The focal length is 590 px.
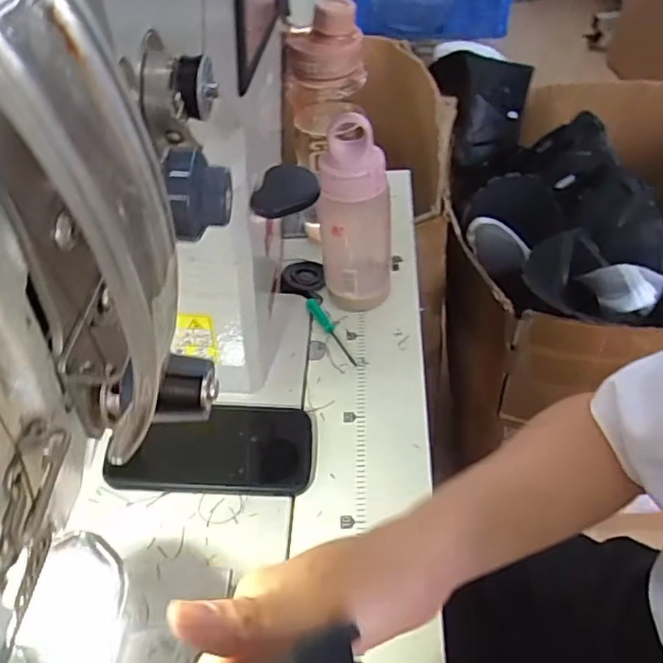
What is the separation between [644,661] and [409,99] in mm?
1011

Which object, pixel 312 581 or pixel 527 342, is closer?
pixel 312 581

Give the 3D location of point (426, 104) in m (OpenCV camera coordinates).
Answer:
(0.190, -0.455, 1.175)

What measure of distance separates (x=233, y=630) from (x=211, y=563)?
0.233 metres

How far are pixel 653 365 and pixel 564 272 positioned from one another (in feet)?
1.535

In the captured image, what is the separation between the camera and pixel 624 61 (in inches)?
68.72

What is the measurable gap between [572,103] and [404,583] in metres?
1.133

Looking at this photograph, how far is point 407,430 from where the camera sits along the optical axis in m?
0.516

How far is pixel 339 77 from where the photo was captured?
0.539m

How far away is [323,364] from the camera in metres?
0.571

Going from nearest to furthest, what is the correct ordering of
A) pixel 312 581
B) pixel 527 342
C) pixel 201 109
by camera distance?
1. pixel 201 109
2. pixel 312 581
3. pixel 527 342

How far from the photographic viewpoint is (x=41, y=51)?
0.090m

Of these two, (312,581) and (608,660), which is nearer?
(312,581)

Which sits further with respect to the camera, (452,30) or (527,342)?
(452,30)

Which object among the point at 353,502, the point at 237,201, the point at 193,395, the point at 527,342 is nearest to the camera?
the point at 193,395

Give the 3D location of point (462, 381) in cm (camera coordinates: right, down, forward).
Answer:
(24.6, 9.5, 110.3)

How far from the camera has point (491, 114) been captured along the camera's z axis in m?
1.064

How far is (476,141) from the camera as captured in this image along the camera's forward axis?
1.088 meters

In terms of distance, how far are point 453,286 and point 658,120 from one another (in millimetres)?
584

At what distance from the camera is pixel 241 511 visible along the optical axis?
46.6cm

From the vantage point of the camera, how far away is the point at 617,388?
1.215 ft

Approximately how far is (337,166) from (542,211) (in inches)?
22.01

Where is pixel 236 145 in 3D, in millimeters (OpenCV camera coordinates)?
(-60, -116, 366)
